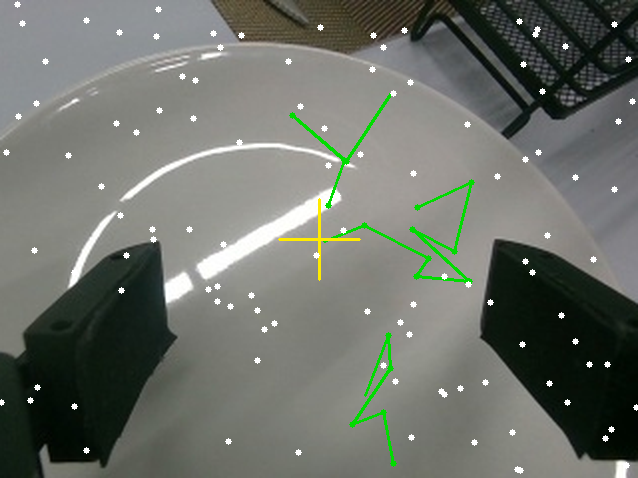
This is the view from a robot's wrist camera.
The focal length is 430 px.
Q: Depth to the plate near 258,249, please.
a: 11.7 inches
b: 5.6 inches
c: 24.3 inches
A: b: 5.6 inches
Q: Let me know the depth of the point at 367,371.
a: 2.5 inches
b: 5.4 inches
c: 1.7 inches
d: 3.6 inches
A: b: 5.4 inches
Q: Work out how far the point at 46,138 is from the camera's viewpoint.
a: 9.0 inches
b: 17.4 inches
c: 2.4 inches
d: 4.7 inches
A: d: 4.7 inches
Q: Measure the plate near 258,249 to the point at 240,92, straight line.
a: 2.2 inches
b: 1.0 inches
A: a: 2.2 inches
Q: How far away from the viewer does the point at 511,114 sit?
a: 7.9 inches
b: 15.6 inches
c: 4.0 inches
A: a: 7.9 inches
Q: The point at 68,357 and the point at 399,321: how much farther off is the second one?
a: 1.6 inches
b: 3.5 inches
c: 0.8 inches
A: b: 3.5 inches
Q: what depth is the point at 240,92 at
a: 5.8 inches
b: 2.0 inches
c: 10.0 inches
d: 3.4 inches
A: a: 5.8 inches
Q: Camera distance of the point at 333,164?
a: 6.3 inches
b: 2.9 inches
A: a: 6.3 inches
